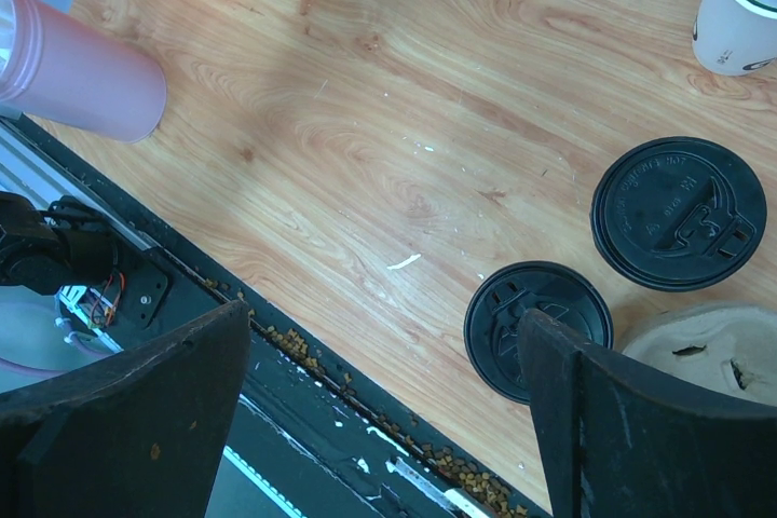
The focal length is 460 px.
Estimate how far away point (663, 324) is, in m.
0.286
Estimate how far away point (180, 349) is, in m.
0.103
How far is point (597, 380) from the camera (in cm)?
8.6
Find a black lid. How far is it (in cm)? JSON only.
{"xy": [680, 209], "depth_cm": 25.8}
